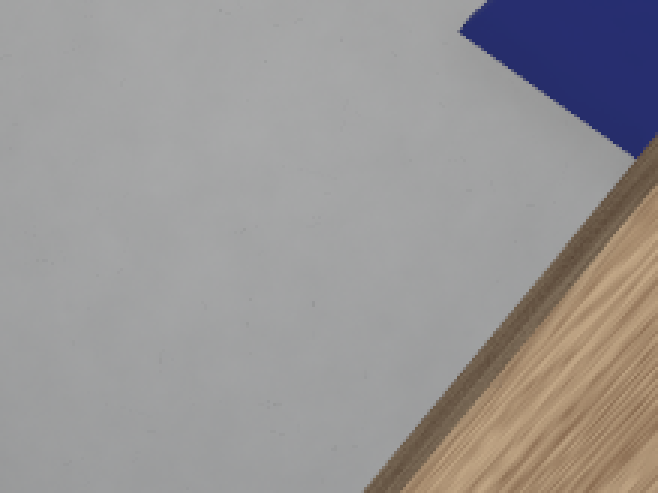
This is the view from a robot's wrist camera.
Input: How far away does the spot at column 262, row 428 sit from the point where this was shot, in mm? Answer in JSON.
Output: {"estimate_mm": 920}
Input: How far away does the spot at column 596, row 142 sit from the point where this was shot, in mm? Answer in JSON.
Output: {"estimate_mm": 971}
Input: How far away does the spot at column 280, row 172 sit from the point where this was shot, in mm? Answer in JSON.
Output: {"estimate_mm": 924}
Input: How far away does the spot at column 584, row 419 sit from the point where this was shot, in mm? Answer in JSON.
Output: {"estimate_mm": 247}
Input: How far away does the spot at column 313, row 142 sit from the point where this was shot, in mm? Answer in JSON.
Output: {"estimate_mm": 929}
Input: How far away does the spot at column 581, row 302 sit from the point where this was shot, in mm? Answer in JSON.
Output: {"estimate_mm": 246}
